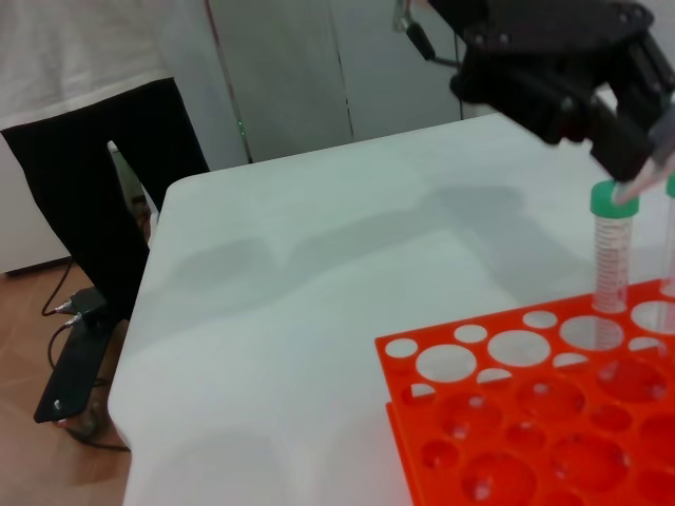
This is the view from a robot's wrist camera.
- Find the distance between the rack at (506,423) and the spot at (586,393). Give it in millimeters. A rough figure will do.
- 36mm.
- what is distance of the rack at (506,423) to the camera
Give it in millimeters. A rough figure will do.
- 251mm.
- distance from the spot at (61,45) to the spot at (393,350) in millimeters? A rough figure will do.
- 1037mm.
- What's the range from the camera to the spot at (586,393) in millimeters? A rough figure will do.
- 258mm.
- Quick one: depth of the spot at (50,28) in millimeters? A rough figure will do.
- 1086mm.
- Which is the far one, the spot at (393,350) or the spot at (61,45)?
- The spot at (61,45).
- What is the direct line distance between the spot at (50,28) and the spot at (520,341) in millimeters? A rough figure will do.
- 1058mm.
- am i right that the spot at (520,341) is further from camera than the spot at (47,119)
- No.
